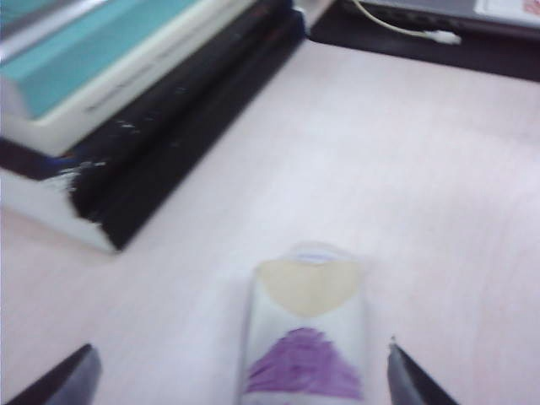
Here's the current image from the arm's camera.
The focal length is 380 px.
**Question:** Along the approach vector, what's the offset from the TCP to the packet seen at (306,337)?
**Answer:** 51 mm

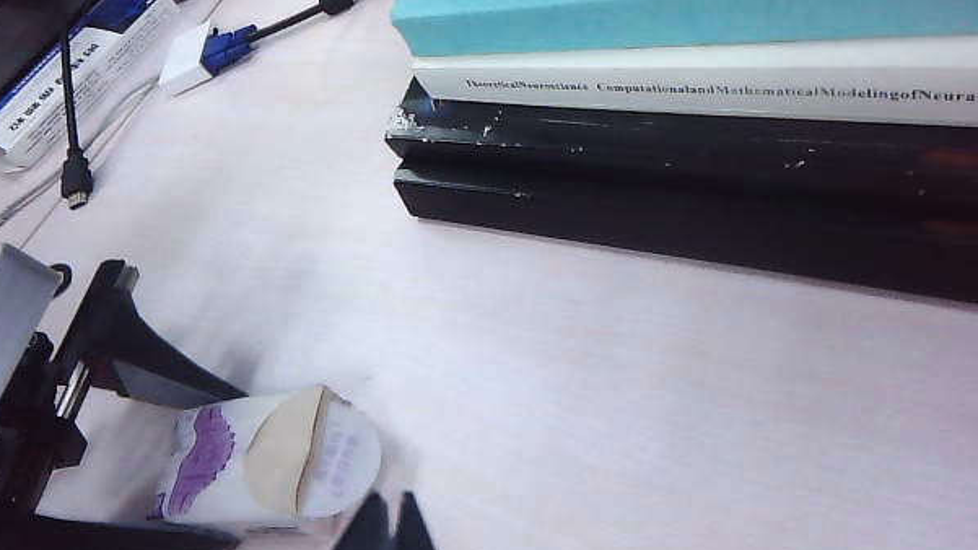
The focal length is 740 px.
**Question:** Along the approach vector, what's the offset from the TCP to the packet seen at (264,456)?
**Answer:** 133 mm

